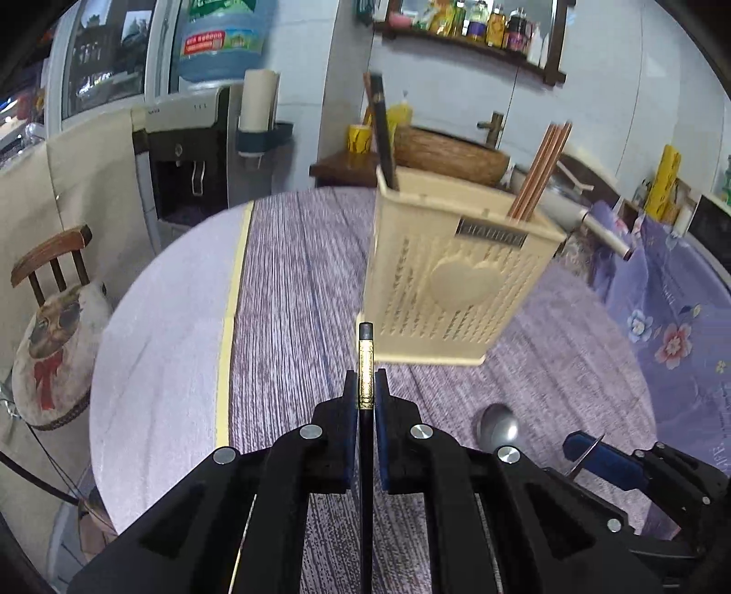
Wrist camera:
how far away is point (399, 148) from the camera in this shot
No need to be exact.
743 mm

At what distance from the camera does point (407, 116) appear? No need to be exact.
896 mm

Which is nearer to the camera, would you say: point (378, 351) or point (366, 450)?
Point (366, 450)

